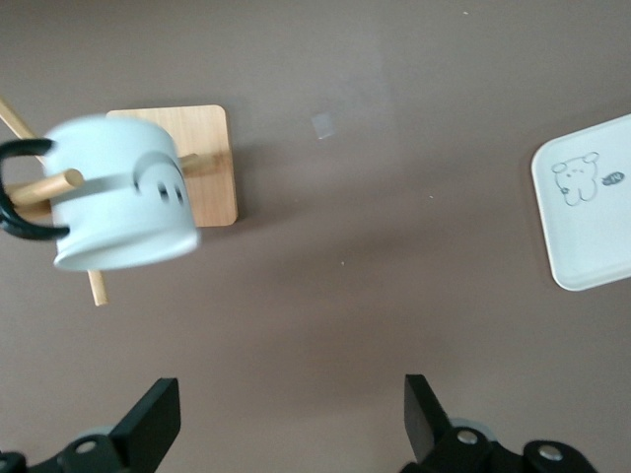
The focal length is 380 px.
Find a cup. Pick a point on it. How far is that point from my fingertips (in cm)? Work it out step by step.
Where the fingertips would meet: pixel (294, 385), depth ≈ 16.4 cm
Cup: pixel (128, 217), depth ≈ 21.3 cm
Forward = object depth - fingertip depth = 21.3 - 16.4 = 4.9 cm
Right of the fingertips ≈ -9.6 cm
Down from the fingertips ≈ -7.5 cm
Total distance = √(forward² + right² + down²) = √(4.9² + (-9.6)² + (-7.5)²) = 13.1 cm
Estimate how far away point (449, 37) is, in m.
0.470
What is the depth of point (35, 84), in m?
0.501
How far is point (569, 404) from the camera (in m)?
0.597
